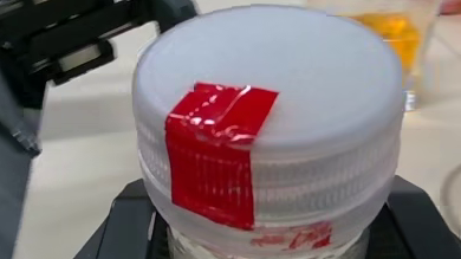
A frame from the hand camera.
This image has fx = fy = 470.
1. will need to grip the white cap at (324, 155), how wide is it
3.5 centimeters
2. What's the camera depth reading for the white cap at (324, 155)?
5.4 centimeters
